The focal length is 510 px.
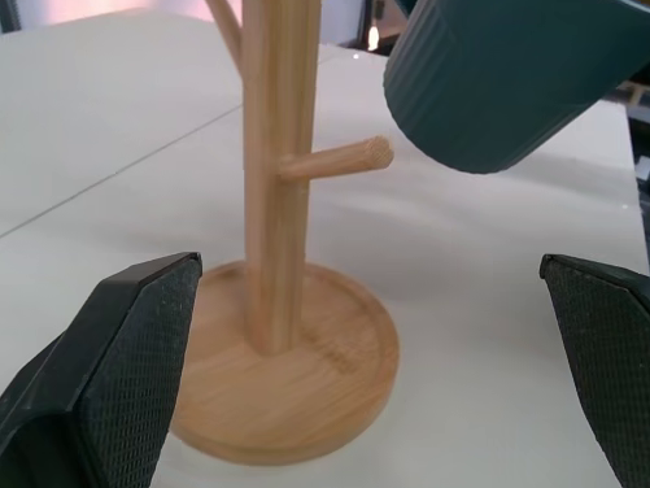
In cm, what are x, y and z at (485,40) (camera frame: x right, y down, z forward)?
(5.3, -6.7, 16.8)

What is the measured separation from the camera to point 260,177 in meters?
0.192

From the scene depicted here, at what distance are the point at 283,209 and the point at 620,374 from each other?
14.3cm

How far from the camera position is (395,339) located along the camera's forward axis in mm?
265

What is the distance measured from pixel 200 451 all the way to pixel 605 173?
44.6 cm

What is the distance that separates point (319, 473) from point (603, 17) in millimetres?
194

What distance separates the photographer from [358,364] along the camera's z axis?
0.252 meters

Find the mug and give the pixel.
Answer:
[535, 38]

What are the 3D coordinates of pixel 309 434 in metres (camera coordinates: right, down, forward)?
(-0.007, 0.082, 0.221)

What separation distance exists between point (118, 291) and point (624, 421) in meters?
0.076

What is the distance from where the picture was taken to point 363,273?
32.4cm

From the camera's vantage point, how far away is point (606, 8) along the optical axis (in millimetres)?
141

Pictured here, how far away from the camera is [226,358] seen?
0.246m

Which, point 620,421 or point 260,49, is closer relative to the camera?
point 620,421

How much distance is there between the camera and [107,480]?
0.064 meters

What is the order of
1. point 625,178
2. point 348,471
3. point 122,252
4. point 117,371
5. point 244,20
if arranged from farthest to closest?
point 625,178, point 122,252, point 348,471, point 244,20, point 117,371

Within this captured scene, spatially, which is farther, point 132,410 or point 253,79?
point 253,79

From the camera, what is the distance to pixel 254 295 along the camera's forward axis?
0.228 metres
